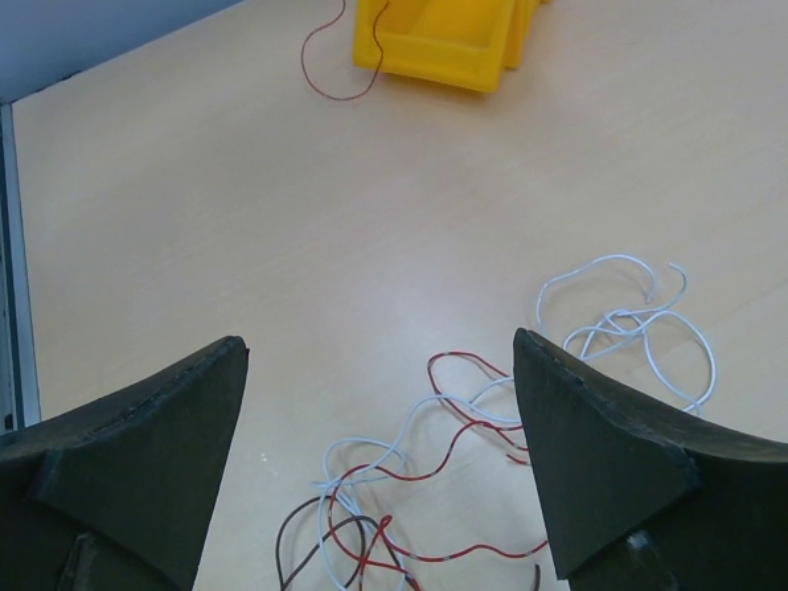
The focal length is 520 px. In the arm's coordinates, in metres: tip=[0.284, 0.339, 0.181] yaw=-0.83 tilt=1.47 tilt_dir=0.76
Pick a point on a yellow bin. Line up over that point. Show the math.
Yellow bin: pixel (456, 16)
Where the gripper would land: (429, 473)
Gap right in the image ≈ 0.042 m
Gap up in the image ≈ 0.378 m
Image right, in the arm's axes = (cos(yaw), sin(yaw)) = (cos(-0.83), sin(-0.83)) = (0.675, -0.738)
Image up, in the arm's axes = (-sin(yaw), cos(yaw)) = (0.738, 0.675)
Move = gap right × image right + gap up × image up = 0.042 × (0.675, -0.738) + 0.378 × (0.738, 0.675) = (0.307, 0.224) m
Goal = tip + move = (0.284, 0.339) + (0.307, 0.224) = (0.591, 0.563) m
Distance to move = √(0.307² + 0.224²) = 0.380 m
Lined up before moving (within 0.02 m)? 0.380 ≥ 0.02, so no
